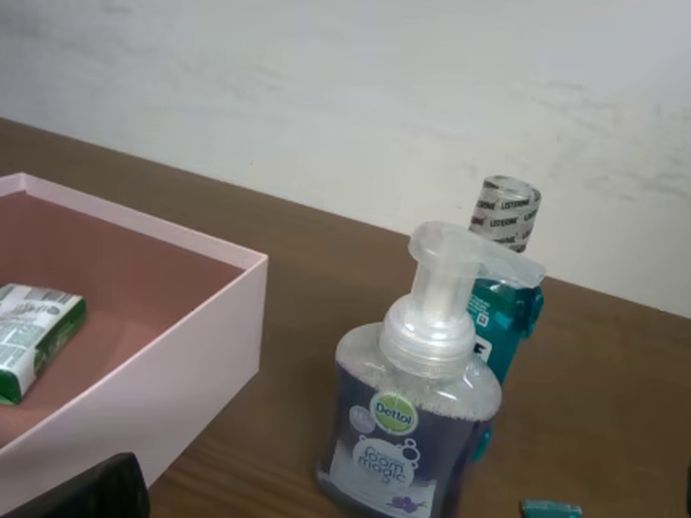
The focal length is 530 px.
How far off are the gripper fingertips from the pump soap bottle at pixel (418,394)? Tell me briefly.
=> About 0.142 m straight-line.
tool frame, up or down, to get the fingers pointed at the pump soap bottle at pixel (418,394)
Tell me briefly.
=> It's down.
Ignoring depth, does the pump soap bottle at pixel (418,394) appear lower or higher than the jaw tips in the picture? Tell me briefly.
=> In the picture, the pump soap bottle at pixel (418,394) appears higher than the jaw tips.
